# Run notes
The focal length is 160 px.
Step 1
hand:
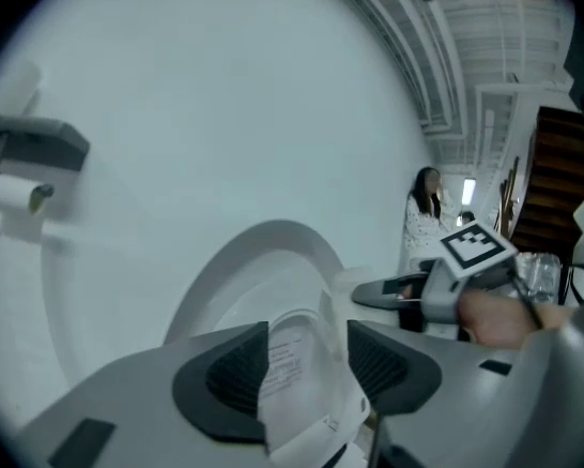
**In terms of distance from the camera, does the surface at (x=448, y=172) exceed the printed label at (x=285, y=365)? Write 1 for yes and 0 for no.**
1

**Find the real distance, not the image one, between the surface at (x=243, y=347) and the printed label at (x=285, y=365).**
20.9 centimetres.

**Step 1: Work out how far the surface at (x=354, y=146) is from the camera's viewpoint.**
55.1 centimetres.

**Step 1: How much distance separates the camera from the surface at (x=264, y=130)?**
33.8 centimetres.

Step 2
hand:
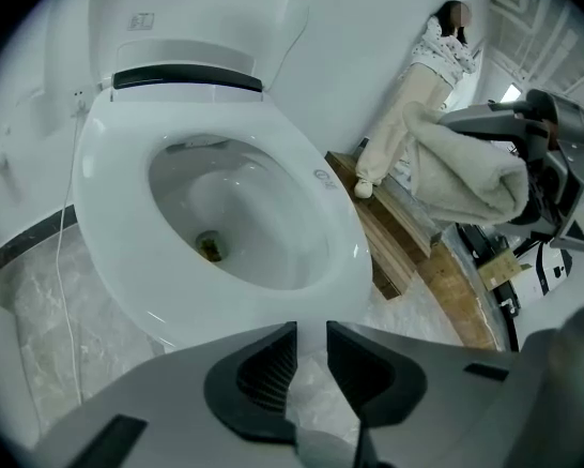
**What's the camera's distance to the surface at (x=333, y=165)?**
113.0 centimetres.

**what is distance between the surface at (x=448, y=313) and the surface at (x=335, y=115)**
166.9 centimetres.

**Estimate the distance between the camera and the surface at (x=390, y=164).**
86.3 centimetres.

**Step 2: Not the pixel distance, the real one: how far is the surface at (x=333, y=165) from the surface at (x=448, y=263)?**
110.2 centimetres.

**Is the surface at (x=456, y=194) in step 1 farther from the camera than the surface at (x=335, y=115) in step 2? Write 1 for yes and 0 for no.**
1

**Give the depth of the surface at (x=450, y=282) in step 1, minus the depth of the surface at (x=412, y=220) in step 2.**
-89.2 centimetres.

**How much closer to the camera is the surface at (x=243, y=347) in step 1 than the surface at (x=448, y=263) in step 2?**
74.5 centimetres.

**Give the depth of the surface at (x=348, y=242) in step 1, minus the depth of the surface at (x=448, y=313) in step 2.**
-26.5 centimetres.

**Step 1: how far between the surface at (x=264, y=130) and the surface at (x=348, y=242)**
44.9 centimetres.

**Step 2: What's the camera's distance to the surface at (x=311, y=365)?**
43.8 centimetres.

